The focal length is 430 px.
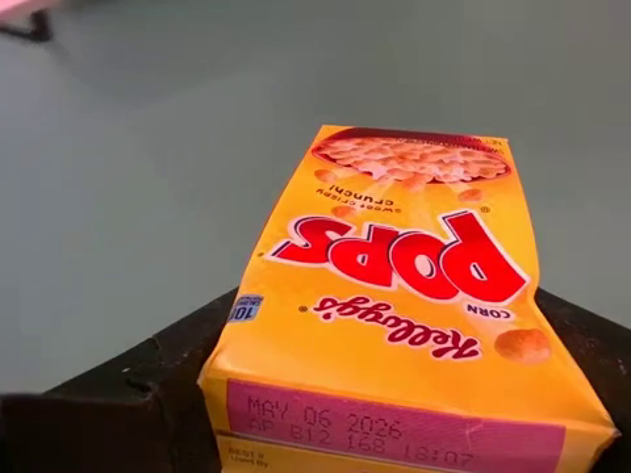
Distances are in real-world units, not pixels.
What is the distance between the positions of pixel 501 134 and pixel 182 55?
0.205 meters

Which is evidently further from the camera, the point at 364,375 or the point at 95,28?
the point at 95,28

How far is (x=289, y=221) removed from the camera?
0.330 feet

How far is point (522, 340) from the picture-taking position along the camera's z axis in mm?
74

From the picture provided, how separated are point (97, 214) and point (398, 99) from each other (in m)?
0.223

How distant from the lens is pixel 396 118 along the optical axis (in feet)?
0.851

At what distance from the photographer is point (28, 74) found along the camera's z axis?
0.303 meters

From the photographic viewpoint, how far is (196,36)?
0.273 meters

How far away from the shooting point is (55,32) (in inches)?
11.44

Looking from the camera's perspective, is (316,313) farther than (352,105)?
No

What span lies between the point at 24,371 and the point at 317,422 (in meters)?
0.377

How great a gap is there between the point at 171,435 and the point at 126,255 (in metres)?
0.276

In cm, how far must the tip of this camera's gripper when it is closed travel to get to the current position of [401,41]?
19.7

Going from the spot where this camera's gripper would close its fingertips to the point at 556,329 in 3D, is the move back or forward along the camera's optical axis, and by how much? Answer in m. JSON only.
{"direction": "back", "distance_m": 0.028}

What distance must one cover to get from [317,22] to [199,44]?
76 millimetres

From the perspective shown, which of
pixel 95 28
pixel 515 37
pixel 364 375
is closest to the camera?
pixel 364 375

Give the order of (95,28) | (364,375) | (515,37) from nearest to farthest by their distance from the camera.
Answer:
(364,375) < (515,37) < (95,28)

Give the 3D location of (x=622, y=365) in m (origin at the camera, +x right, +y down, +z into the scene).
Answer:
(0.049, 0.021, 0.064)

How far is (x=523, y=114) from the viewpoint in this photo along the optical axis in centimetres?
24.3

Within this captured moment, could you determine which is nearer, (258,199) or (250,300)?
(250,300)

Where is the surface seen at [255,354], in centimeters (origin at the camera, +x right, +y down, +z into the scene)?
(-1.0, 2.0, 7.2)

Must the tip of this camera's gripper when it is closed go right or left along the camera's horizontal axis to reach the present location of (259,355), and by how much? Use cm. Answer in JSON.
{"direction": "left", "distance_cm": 2.9}

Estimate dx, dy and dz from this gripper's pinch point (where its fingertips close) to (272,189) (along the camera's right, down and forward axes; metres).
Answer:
(-0.048, -0.049, 0.178)

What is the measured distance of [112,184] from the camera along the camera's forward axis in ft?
1.012

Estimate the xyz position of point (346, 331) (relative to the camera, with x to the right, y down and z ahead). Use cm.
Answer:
(0.6, 1.7, 7.6)

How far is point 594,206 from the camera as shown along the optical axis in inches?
9.70
